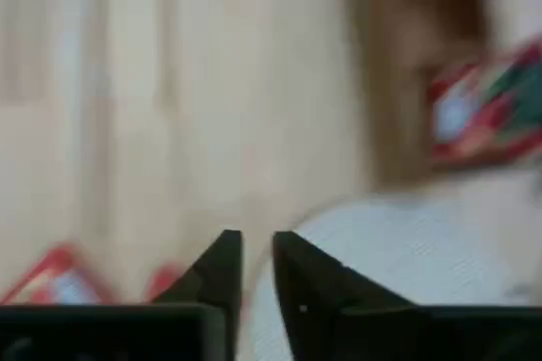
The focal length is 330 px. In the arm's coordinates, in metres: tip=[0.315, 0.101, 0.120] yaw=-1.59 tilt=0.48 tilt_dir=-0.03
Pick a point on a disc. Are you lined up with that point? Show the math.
Disc: pixel (404, 260)
Where the gripper would land: (239, 229)
Error right in the picture: about 0.120 m
Error up in the picture: about -0.022 m
Picture right, in the arm's axes = (cos(yaw), sin(yaw)) = (cos(-1.59), sin(-1.59)) = (-0.019, -1.000)
Picture up, in the arm's axes = (-sin(yaw), cos(yaw)) = (1.000, -0.019)
Move = error right * picture right + error up * picture up = 0.120 * (-0.019, -1.000) + (-0.022) * (1.000, -0.019) = (-0.024, -0.120) m
Target = tip + move = (0.315, 0.101) + (-0.024, -0.120) = (0.291, -0.019) m
Distance to move = sqrt((-0.024)^2 + (-0.120)^2) = 0.122 m
Lined up (within 0.02 m)? 0.122 >= 0.02, so no
